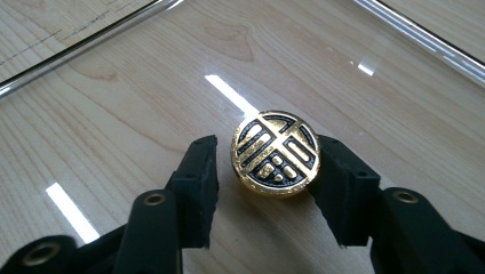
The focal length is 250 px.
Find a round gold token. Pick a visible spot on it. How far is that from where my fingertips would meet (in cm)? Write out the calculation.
Where the fingertips would meet: pixel (261, 151), depth ≈ 11.2 cm
Round gold token: pixel (275, 146), depth ≈ 8.5 cm
Forward = object depth - fingertip depth = 8.5 - 11.2 = -2.7 cm
Right of the fingertips ≈ 0.2 cm
Down from the fingertips ≈ -0.3 cm
Total distance = √(forward² + right² + down²) = √((-2.7)² + 0.2² + (-0.3)²) = 2.7 cm
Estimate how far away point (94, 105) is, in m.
0.13
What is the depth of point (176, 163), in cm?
11.6
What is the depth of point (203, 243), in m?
0.07
